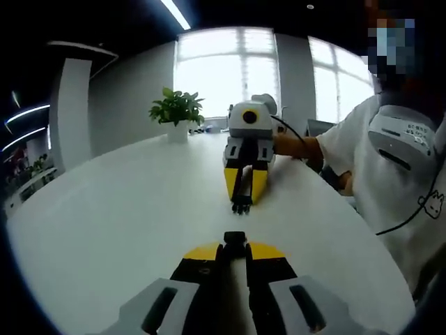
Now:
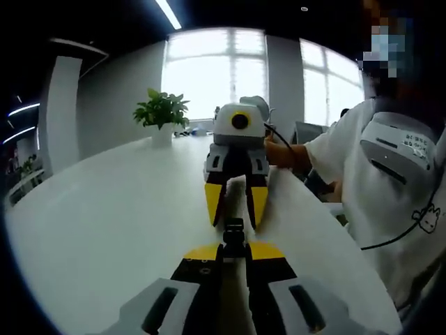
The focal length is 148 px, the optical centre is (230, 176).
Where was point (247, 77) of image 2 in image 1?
[258, 76]
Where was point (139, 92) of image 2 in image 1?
[151, 91]
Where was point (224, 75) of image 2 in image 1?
[236, 73]
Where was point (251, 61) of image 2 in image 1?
[262, 59]
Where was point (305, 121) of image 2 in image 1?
[317, 118]
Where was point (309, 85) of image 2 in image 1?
[319, 83]
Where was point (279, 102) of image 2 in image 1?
[290, 100]
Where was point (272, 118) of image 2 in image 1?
[284, 115]
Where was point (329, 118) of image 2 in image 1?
[340, 115]
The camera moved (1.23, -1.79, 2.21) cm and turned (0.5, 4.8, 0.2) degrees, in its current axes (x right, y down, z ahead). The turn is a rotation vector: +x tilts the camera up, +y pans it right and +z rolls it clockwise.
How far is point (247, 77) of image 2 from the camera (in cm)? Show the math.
In image 1: (258, 76)
Lens distortion: too large to triangulate
Depth ≈ 203.6 cm
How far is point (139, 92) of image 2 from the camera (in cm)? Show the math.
In image 1: (151, 91)
Lens distortion: too large to triangulate
Depth ≈ 192.7 cm
